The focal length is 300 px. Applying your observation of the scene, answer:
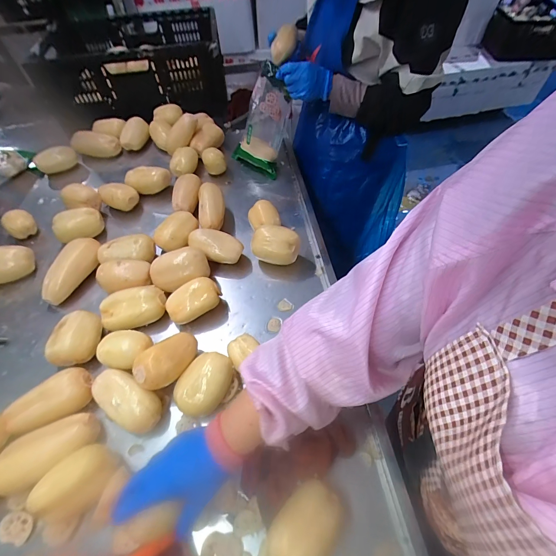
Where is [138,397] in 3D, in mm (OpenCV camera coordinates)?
(-229, 196, 496)

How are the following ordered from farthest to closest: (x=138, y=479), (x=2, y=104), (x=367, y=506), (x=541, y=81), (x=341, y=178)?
(x=541, y=81) > (x=2, y=104) > (x=341, y=178) > (x=367, y=506) > (x=138, y=479)

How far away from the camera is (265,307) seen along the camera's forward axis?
64.4cm

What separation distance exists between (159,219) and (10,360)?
0.463 metres

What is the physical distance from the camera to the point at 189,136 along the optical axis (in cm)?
86.3

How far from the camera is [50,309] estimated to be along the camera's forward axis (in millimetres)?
662

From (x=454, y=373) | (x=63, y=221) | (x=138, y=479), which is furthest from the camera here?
(x=63, y=221)

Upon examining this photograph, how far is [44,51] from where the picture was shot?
925 mm

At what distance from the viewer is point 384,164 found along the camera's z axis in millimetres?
877

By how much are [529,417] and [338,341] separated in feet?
0.509

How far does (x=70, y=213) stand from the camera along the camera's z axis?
72.2 cm

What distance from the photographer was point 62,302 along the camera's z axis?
66.0cm

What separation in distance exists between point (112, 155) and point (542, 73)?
249.9 centimetres

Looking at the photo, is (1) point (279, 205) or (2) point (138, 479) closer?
(2) point (138, 479)

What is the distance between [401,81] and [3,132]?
1.354 metres

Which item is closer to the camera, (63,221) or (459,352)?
(459,352)

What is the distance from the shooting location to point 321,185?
0.890 metres

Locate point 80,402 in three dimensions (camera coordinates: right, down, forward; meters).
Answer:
(-0.336, 0.211, 0.513)

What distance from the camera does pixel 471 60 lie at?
1802mm

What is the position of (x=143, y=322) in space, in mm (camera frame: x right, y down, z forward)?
(-269, 88, 604)

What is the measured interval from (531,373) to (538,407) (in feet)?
0.067

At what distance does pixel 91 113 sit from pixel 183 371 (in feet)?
3.169

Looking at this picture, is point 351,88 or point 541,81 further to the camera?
point 541,81
